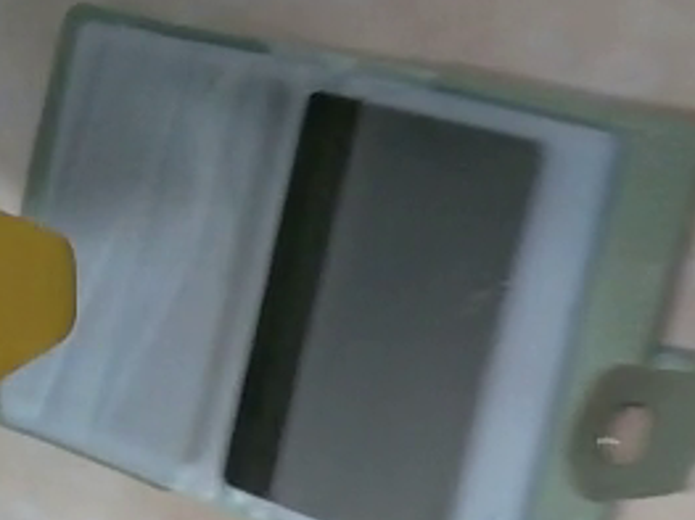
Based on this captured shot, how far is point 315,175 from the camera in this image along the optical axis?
8.85 inches

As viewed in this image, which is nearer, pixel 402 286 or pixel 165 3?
pixel 402 286

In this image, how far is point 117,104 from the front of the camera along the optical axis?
257mm

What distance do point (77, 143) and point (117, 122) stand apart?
13 mm

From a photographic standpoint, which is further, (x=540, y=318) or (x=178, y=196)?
(x=178, y=196)

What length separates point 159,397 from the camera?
0.246 meters

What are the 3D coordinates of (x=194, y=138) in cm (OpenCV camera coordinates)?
(-3.3, -2.7, 24.3)

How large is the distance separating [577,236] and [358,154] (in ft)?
0.167

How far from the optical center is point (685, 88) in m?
0.189

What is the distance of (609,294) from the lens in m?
0.189

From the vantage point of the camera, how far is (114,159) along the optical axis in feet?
0.837

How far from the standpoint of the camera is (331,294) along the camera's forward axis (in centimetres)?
22.1

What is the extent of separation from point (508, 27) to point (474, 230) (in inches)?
1.67

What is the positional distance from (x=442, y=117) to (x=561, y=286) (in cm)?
4.3

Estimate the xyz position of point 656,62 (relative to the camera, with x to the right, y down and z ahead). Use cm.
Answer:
(5.8, -3.8, 19.3)

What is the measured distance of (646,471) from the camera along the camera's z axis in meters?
0.182

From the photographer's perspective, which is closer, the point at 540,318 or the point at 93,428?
the point at 540,318

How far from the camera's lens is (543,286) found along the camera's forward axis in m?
0.196

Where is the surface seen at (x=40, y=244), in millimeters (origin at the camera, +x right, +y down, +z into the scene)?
(-42, -2, 156)

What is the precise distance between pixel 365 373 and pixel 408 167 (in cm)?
4.3
